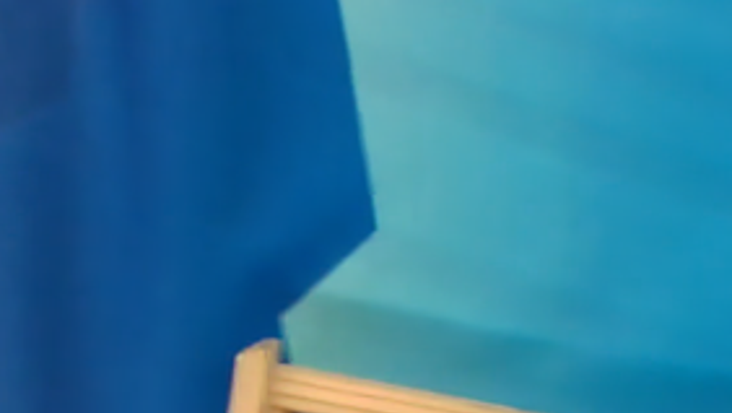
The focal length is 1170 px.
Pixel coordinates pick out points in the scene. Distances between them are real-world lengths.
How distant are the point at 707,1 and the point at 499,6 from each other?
0.05 metres

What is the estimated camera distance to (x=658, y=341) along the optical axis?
26.8 centimetres

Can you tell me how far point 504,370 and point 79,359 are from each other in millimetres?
103

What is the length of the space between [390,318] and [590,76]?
7.4 cm

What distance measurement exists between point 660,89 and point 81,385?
6.11 inches

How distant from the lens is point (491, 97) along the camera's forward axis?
0.879 feet

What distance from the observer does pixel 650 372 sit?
0.27 meters

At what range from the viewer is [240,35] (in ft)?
0.91

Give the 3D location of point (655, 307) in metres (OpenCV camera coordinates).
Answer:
(0.067, 0.023, 0.267)

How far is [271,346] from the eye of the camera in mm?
269

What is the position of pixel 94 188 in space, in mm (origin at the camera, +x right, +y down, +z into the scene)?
(-63, -4, 288)

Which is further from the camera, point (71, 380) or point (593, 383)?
point (71, 380)

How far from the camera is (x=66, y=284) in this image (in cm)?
29.2

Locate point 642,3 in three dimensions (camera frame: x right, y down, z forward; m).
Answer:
(0.061, -0.045, 0.258)

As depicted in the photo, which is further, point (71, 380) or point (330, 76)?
point (71, 380)

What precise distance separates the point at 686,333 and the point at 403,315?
0.07 metres

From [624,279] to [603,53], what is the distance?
0.05 metres

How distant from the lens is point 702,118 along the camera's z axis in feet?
0.85

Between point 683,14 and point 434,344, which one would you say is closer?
point 683,14

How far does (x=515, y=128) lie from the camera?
10.54 inches

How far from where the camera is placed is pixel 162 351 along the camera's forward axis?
0.952 feet
